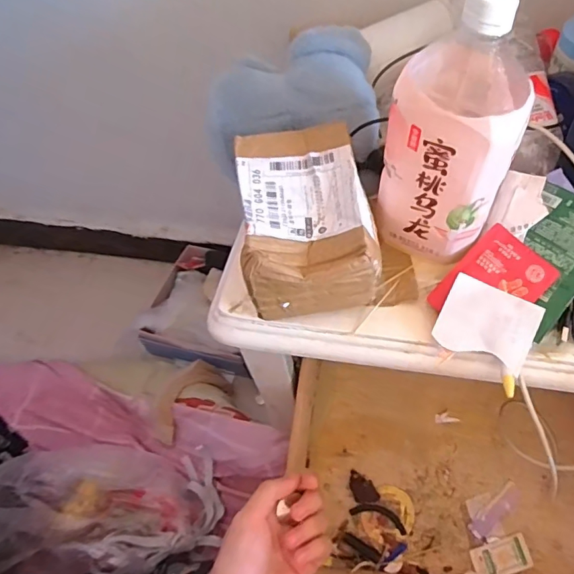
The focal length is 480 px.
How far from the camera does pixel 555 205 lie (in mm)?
347

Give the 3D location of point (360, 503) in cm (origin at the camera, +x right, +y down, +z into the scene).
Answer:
(8.7, 23.9, 52.6)

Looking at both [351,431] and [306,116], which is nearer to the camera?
[306,116]

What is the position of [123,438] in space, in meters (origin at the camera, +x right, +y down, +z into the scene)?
(-0.236, 0.234, 0.816)

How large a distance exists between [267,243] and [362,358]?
0.410 feet

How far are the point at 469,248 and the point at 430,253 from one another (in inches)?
1.24

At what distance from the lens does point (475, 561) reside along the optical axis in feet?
1.553

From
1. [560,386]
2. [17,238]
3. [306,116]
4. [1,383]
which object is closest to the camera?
[560,386]

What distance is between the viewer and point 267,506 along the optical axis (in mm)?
376

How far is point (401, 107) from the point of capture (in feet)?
0.983

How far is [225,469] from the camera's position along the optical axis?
2.337 feet

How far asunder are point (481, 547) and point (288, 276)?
375 millimetres

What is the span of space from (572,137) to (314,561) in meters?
0.408

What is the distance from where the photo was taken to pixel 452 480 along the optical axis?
1.673 feet

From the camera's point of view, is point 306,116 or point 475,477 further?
point 475,477

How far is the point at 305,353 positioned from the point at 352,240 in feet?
0.380

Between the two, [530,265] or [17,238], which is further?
[17,238]

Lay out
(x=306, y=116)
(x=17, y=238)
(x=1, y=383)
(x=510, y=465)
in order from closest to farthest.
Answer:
(x=306, y=116) → (x=510, y=465) → (x=1, y=383) → (x=17, y=238)

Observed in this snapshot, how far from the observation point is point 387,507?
0.520 meters

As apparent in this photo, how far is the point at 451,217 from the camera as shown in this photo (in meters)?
0.338

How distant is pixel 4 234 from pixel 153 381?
1.686ft

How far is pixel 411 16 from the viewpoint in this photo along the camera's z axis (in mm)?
470

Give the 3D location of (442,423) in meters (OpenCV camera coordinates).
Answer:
(0.181, 0.158, 0.525)
